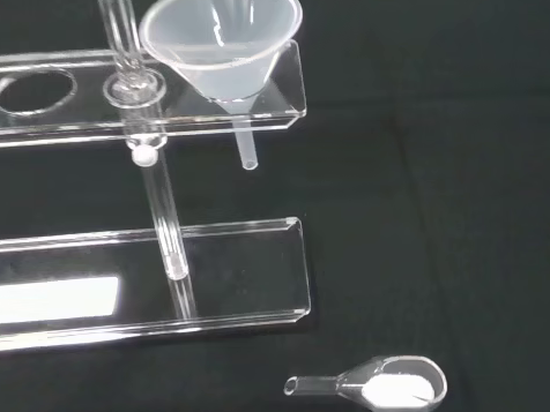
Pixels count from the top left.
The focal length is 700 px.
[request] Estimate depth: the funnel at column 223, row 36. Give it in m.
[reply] It's about 0.423 meters away.
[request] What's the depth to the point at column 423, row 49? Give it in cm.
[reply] Close to 75.5 centimeters.
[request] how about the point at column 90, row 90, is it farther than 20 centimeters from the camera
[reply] yes
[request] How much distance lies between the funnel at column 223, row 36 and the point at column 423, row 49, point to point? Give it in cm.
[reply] Roughly 38.9 centimeters in a straight line.
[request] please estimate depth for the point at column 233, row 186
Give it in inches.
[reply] It's about 24.4 inches away.
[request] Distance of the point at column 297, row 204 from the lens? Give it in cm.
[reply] Looks like 60.1 centimeters.
